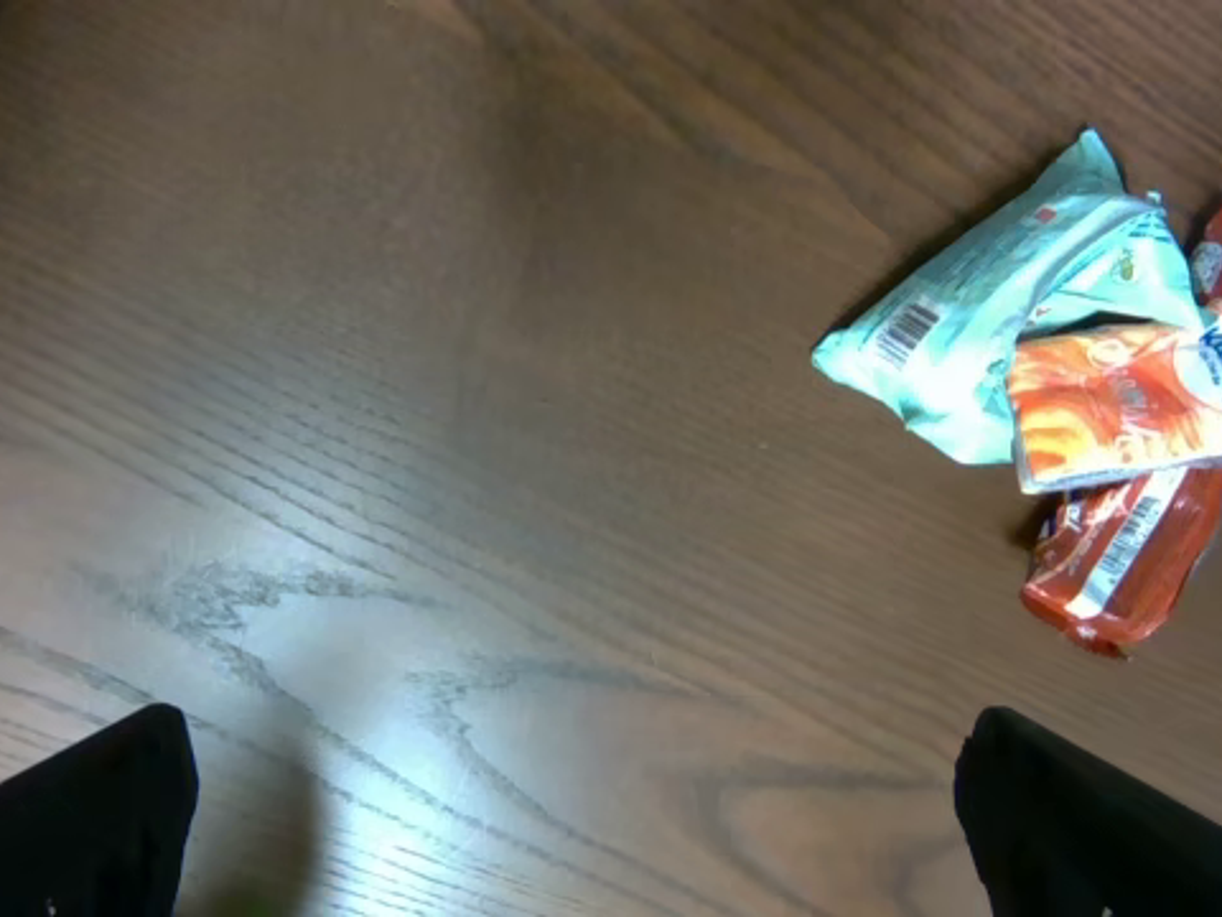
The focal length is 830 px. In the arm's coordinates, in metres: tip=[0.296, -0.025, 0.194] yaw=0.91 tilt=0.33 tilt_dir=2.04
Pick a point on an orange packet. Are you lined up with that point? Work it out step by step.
Orange packet: at (1136, 396)
Where the gripper would land: (487, 467)
Error right in the picture ≈ 0.212 m
Error up in the picture ≈ 0.029 m
Picture right, in the arm's axes = (cos(yaw), sin(yaw)) = (cos(0.91), sin(0.91)) = (0.614, 0.790)
Picture up, in the arm's axes = (-sin(yaw), cos(yaw)) = (-0.790, 0.614)
Move = error right × picture right + error up × picture up = 0.212 × (0.614, 0.790) + 0.029 × (-0.790, 0.614) = (0.107, 0.185) m
New position = tip + move = (0.296, -0.025) + (0.107, 0.185) = (0.403, 0.160) m
Length of the move = √(0.107² + 0.185²) = 0.214 m
Lined up (within 0.02 m)? 0.214 ≥ 0.02, so no
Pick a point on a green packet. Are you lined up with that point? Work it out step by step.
Green packet: at (1067, 258)
Where the gripper would land: (487, 467)
Error right in the picture ≈ 0.182 m
Error up in the picture ≈ 0.073 m
Picture right, in the arm's axes = (cos(yaw), sin(yaw)) = (cos(0.91), sin(0.91)) = (0.614, 0.790)
Picture up, in the arm's axes = (-sin(yaw), cos(yaw)) = (-0.790, 0.614)
Move = error right × picture right + error up × picture up = 0.182 × (0.614, 0.790) + 0.073 × (-0.790, 0.614) = (0.054, 0.189) m
New position = tip + move = (0.296, -0.025) + (0.054, 0.189) = (0.350, 0.164) m
Length of the move = √(0.054² + 0.189²) = 0.197 m
Lined up (within 0.02 m)? 0.197 ≥ 0.02, so no
